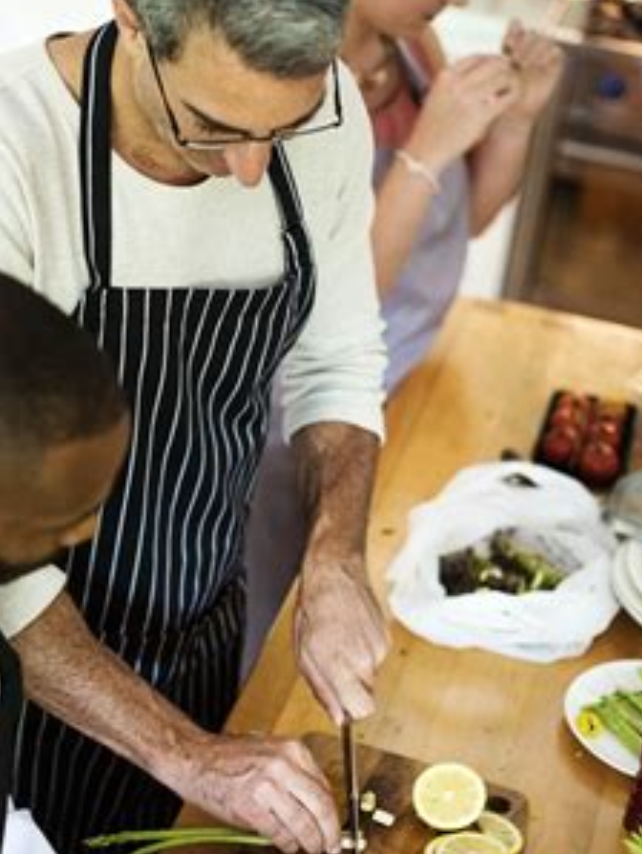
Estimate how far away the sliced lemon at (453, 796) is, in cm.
174.1
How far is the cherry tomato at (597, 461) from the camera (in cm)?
228.3
